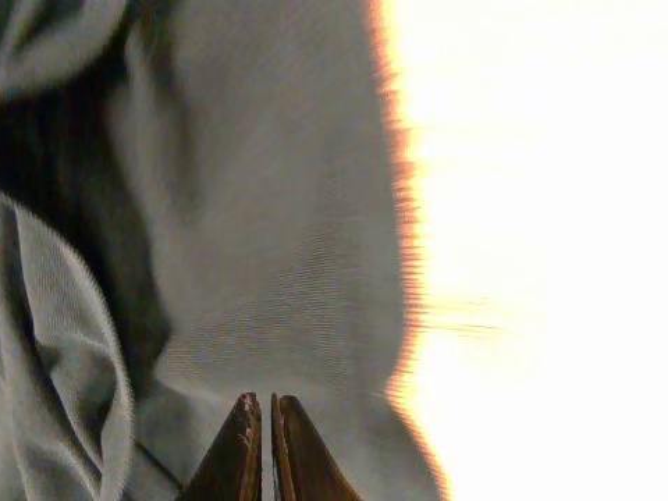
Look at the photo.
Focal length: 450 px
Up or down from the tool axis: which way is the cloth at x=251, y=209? up
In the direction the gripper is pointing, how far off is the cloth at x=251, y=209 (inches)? 2.5
